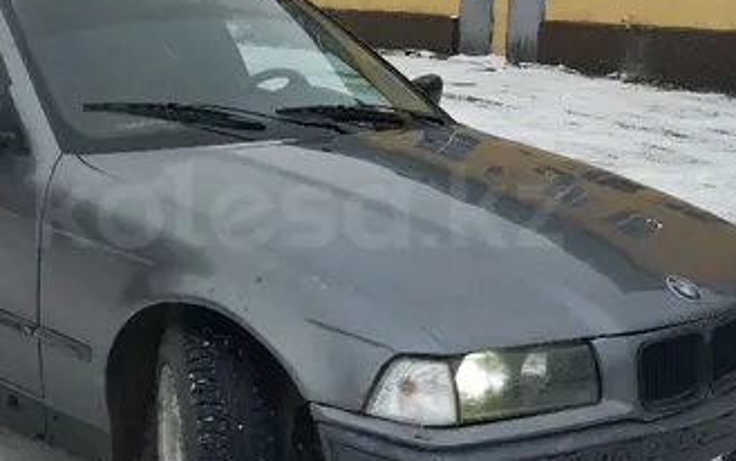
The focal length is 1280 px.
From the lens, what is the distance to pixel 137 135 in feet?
11.0

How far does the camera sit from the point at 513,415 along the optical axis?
261 centimetres

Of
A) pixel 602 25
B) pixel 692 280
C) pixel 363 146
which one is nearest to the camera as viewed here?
pixel 692 280

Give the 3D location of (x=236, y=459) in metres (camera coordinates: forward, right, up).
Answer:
(2.74, -0.28, -0.49)

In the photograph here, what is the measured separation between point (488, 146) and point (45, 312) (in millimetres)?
1443

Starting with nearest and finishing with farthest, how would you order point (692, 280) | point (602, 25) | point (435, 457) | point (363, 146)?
1. point (435, 457)
2. point (692, 280)
3. point (363, 146)
4. point (602, 25)

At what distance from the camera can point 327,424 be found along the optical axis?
2.59 m

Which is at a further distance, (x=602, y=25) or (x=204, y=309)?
(x=602, y=25)

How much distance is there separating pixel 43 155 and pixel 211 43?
774 mm

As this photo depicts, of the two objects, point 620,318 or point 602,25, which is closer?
point 620,318

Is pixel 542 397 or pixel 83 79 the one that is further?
pixel 83 79

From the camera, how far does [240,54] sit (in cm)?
388

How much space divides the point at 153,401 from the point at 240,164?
64 centimetres

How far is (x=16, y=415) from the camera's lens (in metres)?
3.36

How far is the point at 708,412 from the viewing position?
9.31 feet

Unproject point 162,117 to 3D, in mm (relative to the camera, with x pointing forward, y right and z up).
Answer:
(3465, -564, 309)

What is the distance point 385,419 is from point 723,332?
2.84 feet

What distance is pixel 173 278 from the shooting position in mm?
2876

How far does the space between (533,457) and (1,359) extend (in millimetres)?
1531

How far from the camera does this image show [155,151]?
3301mm

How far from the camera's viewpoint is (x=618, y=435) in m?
2.66

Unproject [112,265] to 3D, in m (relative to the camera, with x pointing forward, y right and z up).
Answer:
(3.02, -0.61, -0.08)

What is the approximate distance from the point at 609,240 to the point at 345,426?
2.86ft
